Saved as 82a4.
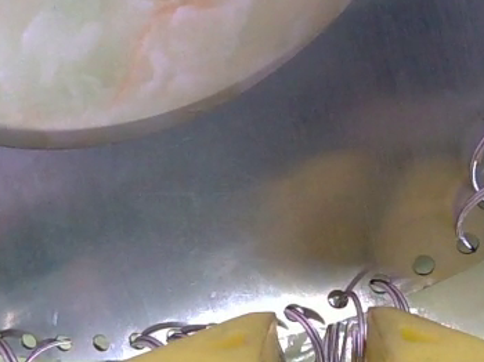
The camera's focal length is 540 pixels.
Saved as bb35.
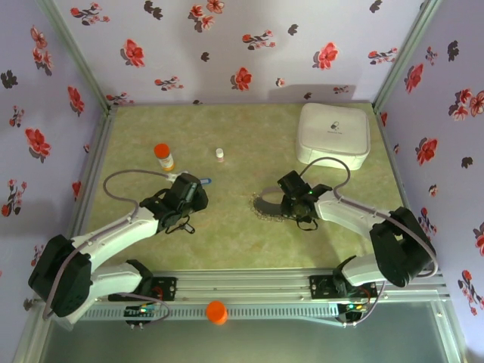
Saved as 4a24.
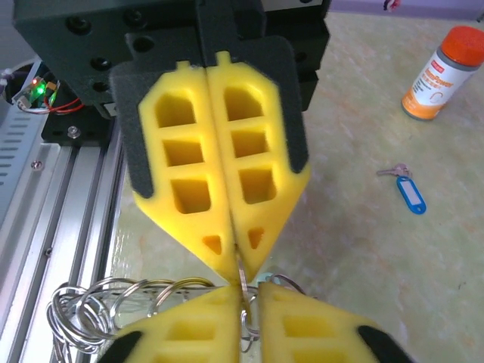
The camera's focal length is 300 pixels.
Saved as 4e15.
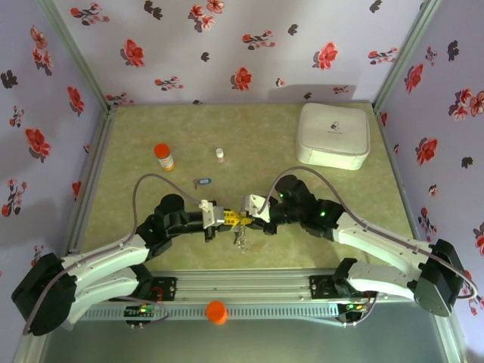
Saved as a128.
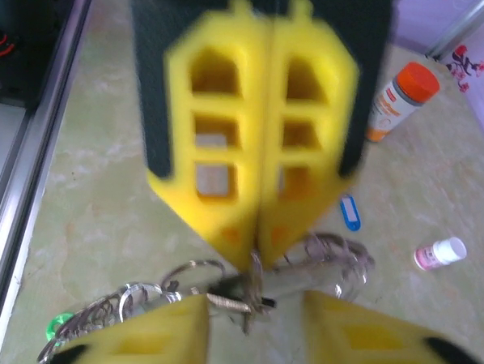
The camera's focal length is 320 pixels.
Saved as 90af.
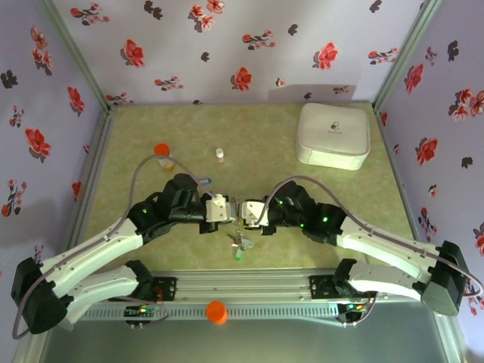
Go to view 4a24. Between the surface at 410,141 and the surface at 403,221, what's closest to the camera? the surface at 403,221
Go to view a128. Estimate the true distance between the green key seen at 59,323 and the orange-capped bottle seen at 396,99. approx. 423 millimeters
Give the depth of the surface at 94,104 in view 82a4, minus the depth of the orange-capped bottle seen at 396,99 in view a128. -269 millimeters
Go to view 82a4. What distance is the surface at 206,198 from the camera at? approx. 121 millimeters
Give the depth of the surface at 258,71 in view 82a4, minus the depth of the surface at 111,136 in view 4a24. -228 millimeters
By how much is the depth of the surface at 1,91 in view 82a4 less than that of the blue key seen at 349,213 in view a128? 244 millimeters
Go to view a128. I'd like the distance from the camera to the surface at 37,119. approx. 298 millimeters
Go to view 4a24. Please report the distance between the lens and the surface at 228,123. approx. 82 millimeters
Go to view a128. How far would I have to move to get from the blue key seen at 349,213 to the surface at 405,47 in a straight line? approx. 572 millimeters
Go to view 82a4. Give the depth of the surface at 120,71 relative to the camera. approx. 121 millimeters
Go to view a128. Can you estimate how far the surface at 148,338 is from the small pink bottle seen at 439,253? approx. 378 millimeters
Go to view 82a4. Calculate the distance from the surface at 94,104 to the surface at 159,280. approx. 42 millimeters
